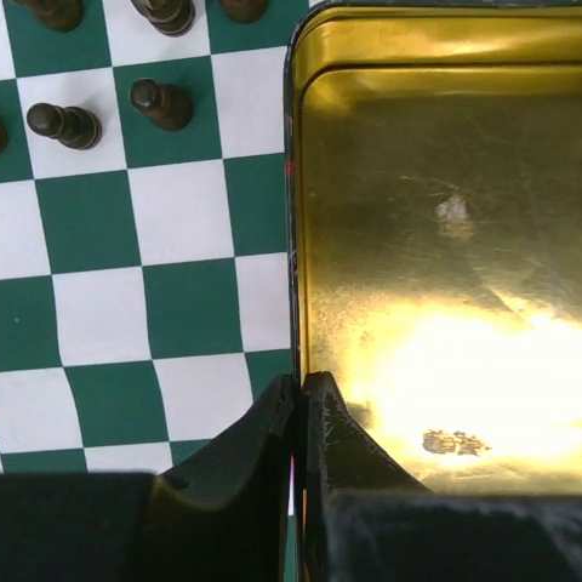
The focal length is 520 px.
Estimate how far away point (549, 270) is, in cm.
18.1
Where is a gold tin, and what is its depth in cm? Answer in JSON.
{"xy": [540, 334], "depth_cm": 18.5}
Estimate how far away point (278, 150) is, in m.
0.19
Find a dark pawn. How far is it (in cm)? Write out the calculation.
Location: (64, 124)
Edges: (28, 112), (100, 136)
Span in pixels = sqrt((100 - 28)^2 + (136 - 112)^2) = 76 px
True span ≈ 2.6 cm
Distance = focal length * true span / span in pixels = 520 * 2.6 / 76 = 17.8 cm
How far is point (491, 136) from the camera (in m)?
0.17
